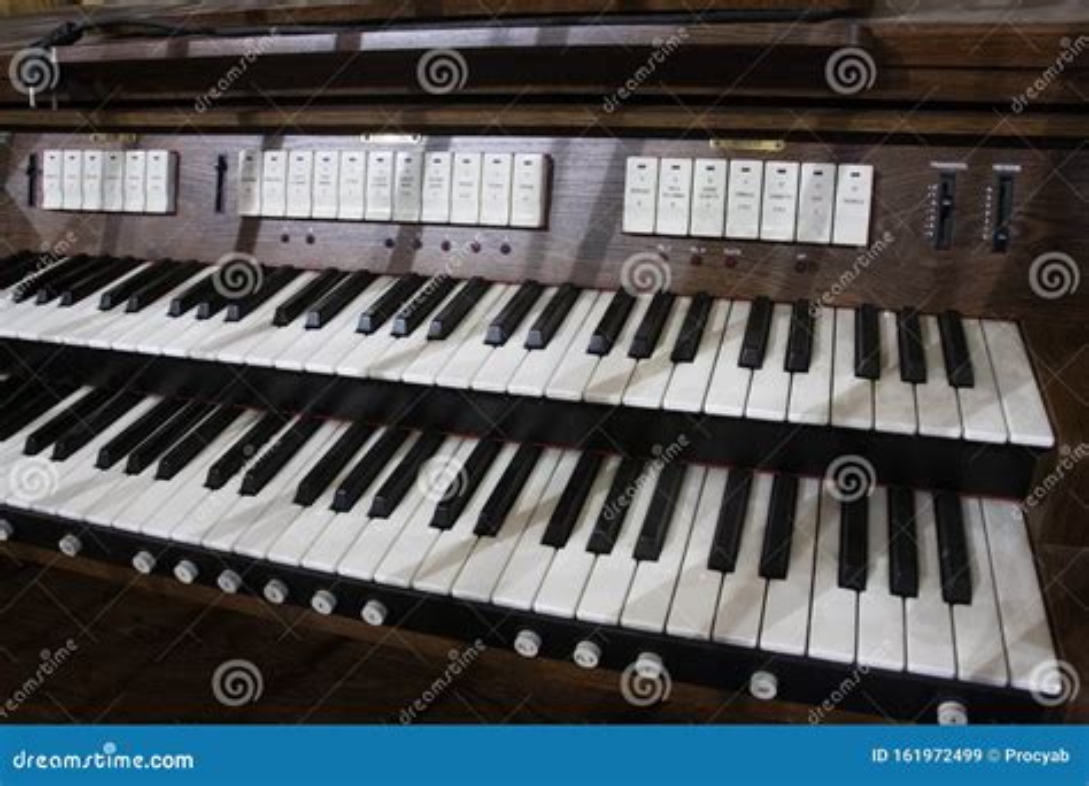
What is the depth value of the black key at column 904, row 543?
Around 85.8 cm.
